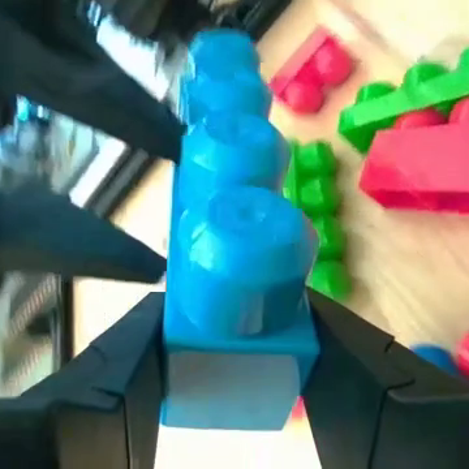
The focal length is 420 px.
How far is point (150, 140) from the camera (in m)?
0.11
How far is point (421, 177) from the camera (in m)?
0.22
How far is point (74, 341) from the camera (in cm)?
55.8
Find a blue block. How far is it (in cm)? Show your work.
Location: (241, 339)
Edges: (166, 305), (309, 309)
Size in pixels = √((309 - 166)² + (309 - 305)²) = 143 px
Physical size ≈ 2.9 cm
Distance from the camera = focal length × physical size / size in pixels = 420 × 2.9 / 143 = 8.5 cm
